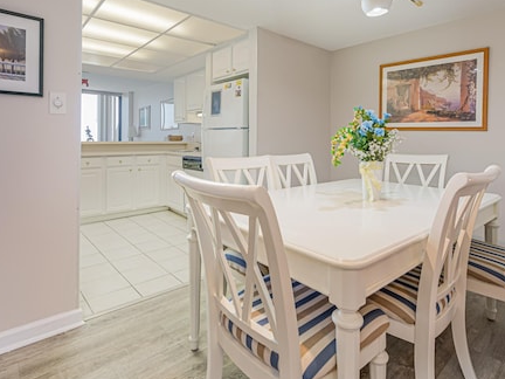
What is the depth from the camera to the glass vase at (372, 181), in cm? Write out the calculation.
Opposite edges: (371, 161), (371, 201)
Physical span across the view ≈ 22.3 cm
Span in the image = 201 - 161 = 40 px
Focal length ≈ 290 px
Depth = focal length · physical span / span in the image = 290 · 22.3 / 40 = 161.7 cm
